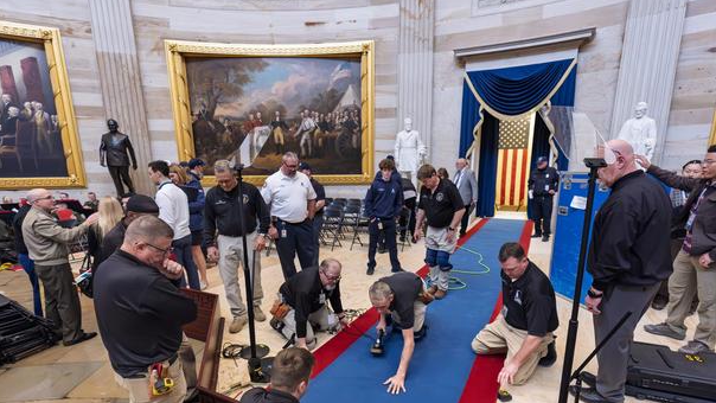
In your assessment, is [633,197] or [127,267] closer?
[127,267]

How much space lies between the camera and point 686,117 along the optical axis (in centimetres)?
639

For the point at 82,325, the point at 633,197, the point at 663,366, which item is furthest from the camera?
the point at 82,325

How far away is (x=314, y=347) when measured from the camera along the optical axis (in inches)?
142

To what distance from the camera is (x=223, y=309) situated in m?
4.59

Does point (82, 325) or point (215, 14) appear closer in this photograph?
point (82, 325)

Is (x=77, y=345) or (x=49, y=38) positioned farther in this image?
(x=49, y=38)

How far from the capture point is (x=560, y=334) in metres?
3.81

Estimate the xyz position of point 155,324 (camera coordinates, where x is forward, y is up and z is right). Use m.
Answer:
(1.88, -0.68, -1.12)

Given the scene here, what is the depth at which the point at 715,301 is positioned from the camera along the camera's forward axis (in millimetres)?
3122

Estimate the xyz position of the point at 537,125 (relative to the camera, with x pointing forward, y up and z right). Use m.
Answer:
(9.30, 2.12, 4.98)

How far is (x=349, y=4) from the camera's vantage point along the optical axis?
9.26 meters

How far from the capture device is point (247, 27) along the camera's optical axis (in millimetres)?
9340

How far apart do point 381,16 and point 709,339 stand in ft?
30.0

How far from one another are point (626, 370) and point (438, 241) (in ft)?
7.56

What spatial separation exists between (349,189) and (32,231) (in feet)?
23.6

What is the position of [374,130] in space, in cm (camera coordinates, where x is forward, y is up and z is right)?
(956, 199, 46)

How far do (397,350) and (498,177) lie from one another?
374 inches

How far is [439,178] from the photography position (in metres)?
4.46

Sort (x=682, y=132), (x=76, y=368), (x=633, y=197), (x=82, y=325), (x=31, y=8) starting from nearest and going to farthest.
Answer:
(x=633, y=197) < (x=76, y=368) < (x=82, y=325) < (x=682, y=132) < (x=31, y=8)

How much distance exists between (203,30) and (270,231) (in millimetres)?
7789

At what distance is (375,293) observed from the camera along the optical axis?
9.43 feet

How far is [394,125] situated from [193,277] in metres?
6.73
